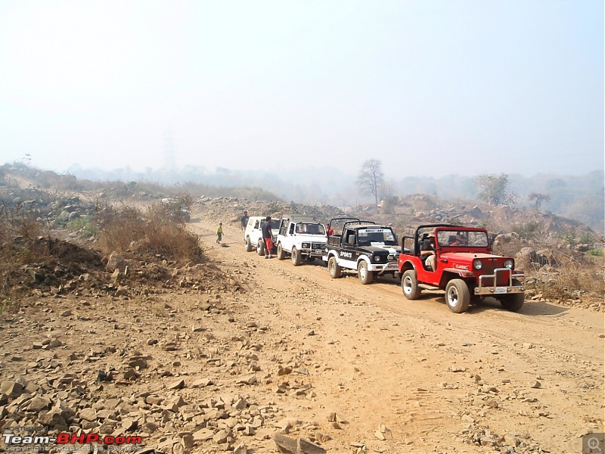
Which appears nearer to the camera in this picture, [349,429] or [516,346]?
[349,429]

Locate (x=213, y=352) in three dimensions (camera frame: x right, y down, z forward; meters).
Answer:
(-1.36, 1.93, 6.44)

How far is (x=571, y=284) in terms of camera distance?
35.7 feet

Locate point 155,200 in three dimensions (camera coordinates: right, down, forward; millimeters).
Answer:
(-15187, -2694, 43375)

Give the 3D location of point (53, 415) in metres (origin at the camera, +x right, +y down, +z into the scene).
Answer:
(-2.38, 1.81, 4.02)

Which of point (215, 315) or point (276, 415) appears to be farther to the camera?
point (215, 315)

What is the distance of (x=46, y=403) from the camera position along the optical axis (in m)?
4.25

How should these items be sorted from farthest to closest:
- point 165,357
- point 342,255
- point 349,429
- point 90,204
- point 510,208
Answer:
1. point 510,208
2. point 90,204
3. point 342,255
4. point 165,357
5. point 349,429

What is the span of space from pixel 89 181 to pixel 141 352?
183 ft

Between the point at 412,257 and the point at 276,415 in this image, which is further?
the point at 412,257

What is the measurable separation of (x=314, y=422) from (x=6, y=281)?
6947 millimetres

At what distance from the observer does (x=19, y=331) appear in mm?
6355

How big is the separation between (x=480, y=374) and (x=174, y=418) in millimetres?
3966

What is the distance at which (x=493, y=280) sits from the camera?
904 centimetres

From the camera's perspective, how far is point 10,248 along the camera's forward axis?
9227mm

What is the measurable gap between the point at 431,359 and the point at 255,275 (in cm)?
797

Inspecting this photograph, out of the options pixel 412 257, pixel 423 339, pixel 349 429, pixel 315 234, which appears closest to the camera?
pixel 349 429

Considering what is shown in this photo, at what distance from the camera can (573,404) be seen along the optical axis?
15.7ft

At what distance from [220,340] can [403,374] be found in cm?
306

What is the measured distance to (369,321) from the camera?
8.38 meters

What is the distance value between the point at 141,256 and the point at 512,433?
1044cm

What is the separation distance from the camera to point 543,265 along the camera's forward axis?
620 inches

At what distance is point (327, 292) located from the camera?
11594mm
